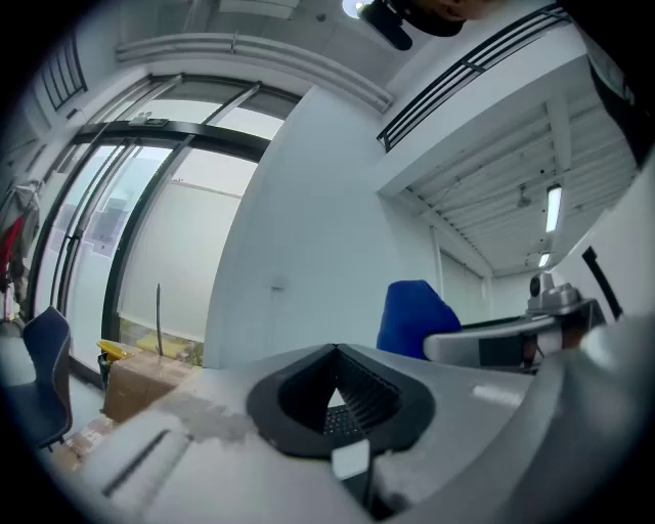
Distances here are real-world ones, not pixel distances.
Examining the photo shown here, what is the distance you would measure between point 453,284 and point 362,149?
260.2 cm

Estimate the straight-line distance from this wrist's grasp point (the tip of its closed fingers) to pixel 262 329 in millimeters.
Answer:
857

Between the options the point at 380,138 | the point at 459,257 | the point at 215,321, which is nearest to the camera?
the point at 215,321

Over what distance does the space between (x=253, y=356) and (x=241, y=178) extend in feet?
4.880

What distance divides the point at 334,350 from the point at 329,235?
1.075 meters

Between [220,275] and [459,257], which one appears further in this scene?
[459,257]

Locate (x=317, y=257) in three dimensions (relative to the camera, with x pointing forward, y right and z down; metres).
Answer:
(1.063, -0.086, -0.050)

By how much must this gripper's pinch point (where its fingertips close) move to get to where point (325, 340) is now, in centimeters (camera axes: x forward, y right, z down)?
(84.7, -3.6, 44.7)

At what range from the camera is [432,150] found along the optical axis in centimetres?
96.2

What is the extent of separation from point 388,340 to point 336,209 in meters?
1.208

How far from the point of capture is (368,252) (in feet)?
4.223

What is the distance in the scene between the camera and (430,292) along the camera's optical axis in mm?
122

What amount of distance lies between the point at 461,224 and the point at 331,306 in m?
2.511

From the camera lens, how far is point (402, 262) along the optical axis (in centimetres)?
147.2

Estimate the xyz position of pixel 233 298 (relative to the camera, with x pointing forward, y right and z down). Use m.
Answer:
(0.767, -0.535, 0.188)

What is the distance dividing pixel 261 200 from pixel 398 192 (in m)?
1.350

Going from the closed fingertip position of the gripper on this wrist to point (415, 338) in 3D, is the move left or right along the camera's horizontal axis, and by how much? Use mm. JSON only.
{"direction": "right", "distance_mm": 66}

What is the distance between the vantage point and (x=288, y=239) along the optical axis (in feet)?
3.246

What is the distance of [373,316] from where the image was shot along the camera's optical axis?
1162mm

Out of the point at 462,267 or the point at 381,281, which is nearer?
the point at 381,281

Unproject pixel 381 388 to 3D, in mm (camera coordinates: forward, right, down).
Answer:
(59, 24, 58)

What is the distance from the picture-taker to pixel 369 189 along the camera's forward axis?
4.837 feet

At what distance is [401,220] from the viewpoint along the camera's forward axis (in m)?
1.624

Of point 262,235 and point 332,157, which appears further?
point 332,157

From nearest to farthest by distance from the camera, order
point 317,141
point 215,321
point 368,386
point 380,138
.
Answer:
point 368,386 → point 215,321 → point 317,141 → point 380,138

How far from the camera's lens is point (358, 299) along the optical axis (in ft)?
3.740

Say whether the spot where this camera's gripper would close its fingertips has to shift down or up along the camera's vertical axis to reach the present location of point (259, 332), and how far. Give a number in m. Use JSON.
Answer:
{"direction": "down", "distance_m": 0.331}
